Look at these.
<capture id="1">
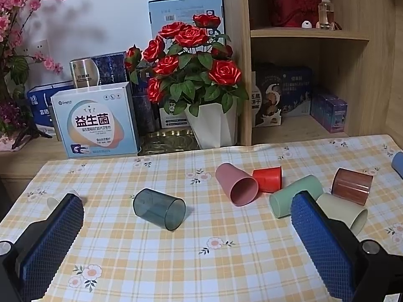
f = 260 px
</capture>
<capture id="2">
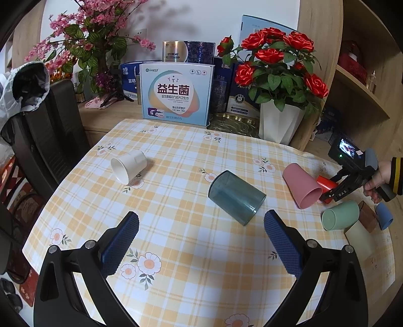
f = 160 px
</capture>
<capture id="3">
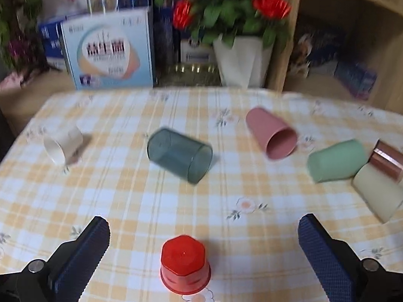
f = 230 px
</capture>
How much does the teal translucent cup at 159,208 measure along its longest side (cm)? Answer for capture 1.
Looks like 11.7 centimeters.
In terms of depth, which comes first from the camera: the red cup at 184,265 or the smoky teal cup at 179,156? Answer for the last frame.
The red cup is nearer the lens.
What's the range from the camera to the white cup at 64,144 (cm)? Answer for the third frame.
That's 37.9 centimeters.
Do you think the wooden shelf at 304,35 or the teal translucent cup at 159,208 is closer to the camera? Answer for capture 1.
The nearer one is the teal translucent cup.
